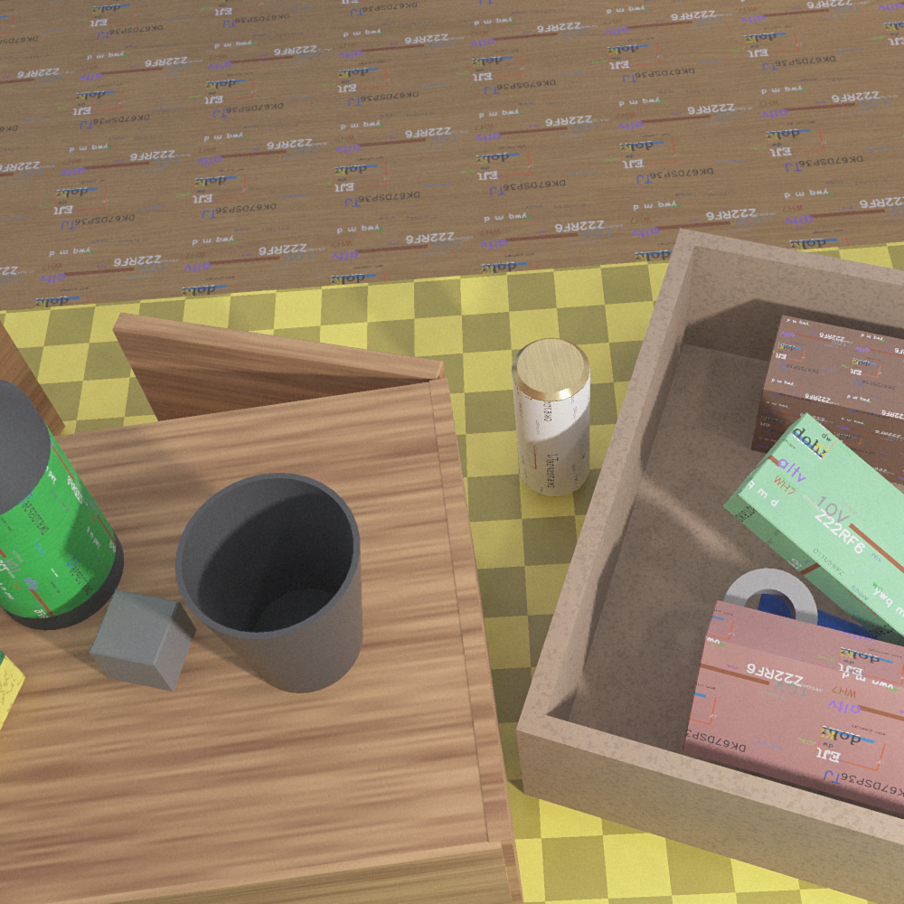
1. Need depth of the block located at (143, 640) from the camera. (in cm) Return JSON.
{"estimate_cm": 62.8}
2. How far is the can located at (552, 415) from where the picture was taken? (in cm) Return JSON.
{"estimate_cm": 86.6}
3. Camera distance of the surface at (423, 136)? (in cm) Return JSON.
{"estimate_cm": 213.9}
4. If I drew a straight line from the cup located at (277, 578) to the can located at (552, 415), how long would it be? (in cm) Return JSON.
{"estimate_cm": 27.6}
5. Kindly provide the distance between the block located at (143, 640) and the surface at (366, 386). (in cm) Return JSON.
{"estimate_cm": 21.6}
6. Quick one: depth of the surface at (692, 334)? (in cm) Return JSON.
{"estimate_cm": 101.2}
7. distance from camera to the cup located at (277, 578)? (in cm) Return JSON.
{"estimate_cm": 65.8}
8. Estimate how far from the lens the surface at (795, 466) is. (in cm) Return JSON.
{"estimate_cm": 80.0}
